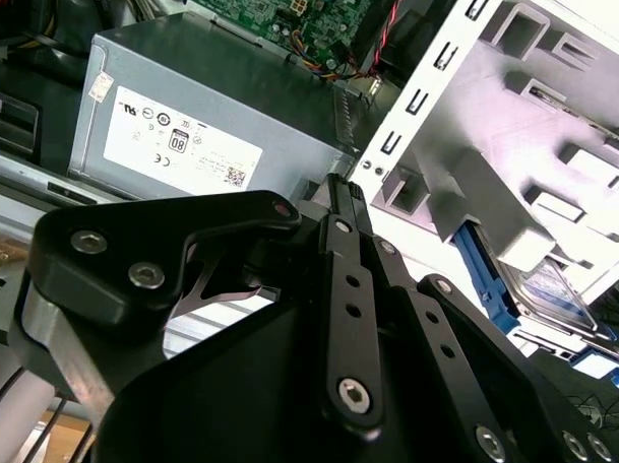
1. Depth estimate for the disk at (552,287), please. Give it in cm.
32.7 cm
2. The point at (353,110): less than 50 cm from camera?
yes
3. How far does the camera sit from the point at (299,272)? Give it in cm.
11.3 cm
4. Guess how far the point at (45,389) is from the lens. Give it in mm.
420 mm
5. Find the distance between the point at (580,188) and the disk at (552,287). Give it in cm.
11.7 cm
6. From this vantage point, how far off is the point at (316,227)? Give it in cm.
12.5 cm
